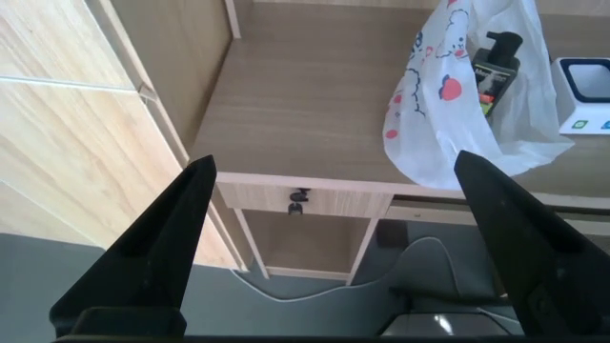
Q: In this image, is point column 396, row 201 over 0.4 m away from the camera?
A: Yes
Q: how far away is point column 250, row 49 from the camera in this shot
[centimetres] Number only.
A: 63
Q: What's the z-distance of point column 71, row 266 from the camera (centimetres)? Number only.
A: 116
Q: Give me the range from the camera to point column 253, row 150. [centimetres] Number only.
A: 49
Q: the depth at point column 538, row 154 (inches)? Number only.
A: 16
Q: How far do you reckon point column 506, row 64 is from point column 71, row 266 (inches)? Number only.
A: 55
